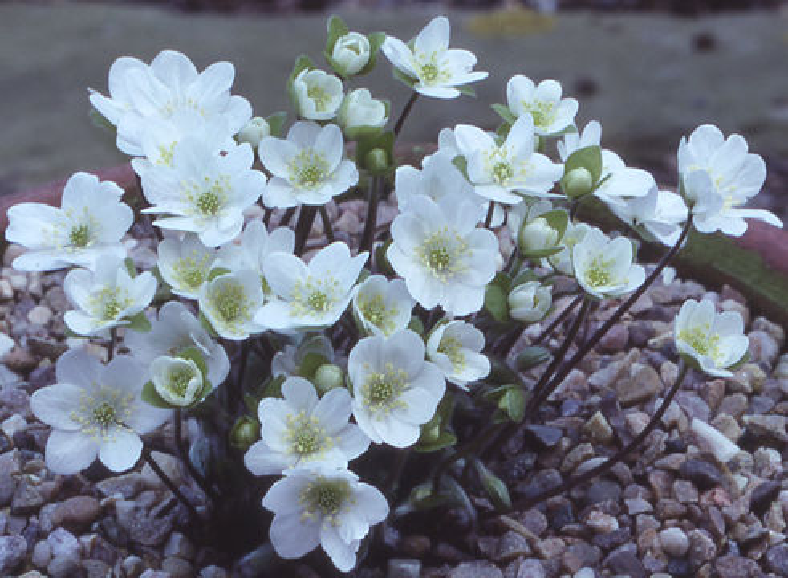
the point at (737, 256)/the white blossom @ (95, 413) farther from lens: The point at (737, 256)
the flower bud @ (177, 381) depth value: 32.7 cm
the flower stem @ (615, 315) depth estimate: 35.6 cm
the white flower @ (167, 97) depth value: 36.3 cm
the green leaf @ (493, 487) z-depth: 36.8 cm
